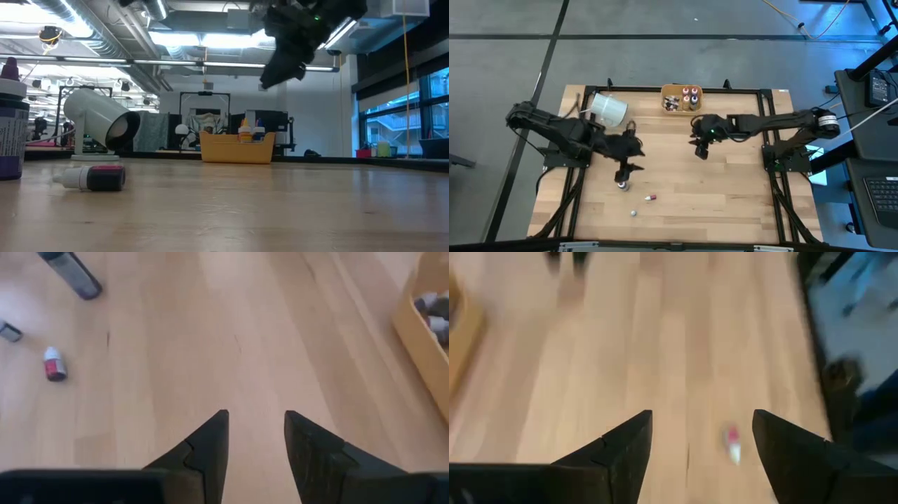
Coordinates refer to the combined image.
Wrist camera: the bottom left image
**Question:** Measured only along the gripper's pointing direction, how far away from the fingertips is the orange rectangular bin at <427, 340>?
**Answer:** 0.131m.

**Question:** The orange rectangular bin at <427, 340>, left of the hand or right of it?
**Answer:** Right.

